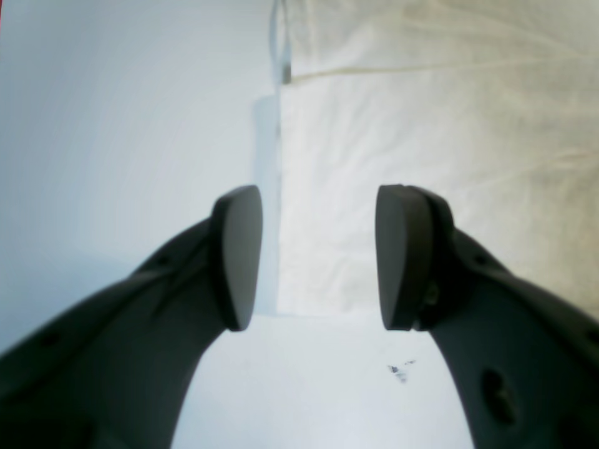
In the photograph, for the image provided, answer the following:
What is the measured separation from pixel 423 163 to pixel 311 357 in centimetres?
15.2

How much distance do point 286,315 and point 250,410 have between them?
73 millimetres

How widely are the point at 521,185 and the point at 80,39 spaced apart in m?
0.35

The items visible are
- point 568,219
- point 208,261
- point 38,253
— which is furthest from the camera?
point 38,253

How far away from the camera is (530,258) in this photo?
20.2 centimetres

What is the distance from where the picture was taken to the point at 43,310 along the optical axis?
0.28 meters

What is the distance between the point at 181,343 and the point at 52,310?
261 mm

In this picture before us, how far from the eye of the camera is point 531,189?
204mm

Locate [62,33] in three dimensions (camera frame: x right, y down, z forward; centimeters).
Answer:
(-19.1, -15.4, 28.9)

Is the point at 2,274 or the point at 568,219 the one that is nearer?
the point at 568,219

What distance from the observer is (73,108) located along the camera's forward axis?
0.28 metres

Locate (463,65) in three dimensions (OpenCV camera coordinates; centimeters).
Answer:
(10.8, -10.5, 21.5)

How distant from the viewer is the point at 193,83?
0.26 meters

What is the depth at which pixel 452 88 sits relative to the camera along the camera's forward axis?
0.22 m

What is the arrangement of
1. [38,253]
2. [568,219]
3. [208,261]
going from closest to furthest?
1. [208,261]
2. [568,219]
3. [38,253]

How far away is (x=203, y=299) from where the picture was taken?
9.0cm

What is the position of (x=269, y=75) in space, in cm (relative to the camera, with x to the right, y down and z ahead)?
(-2.1, -10.7, 24.6)

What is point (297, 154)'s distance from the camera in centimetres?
23.9

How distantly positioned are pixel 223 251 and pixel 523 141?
0.21 metres

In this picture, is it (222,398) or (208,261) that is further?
(222,398)

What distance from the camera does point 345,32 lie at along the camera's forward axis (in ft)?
0.77

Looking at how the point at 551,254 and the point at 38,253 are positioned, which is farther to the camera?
the point at 38,253

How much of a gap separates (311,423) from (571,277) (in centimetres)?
19.5
